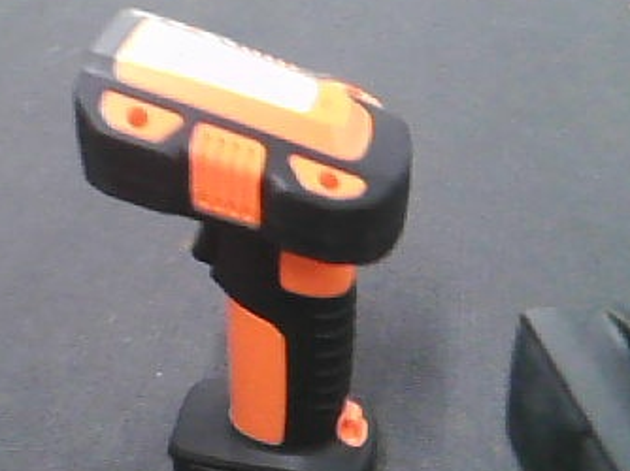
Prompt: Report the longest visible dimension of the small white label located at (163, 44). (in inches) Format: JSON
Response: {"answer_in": 2.3}

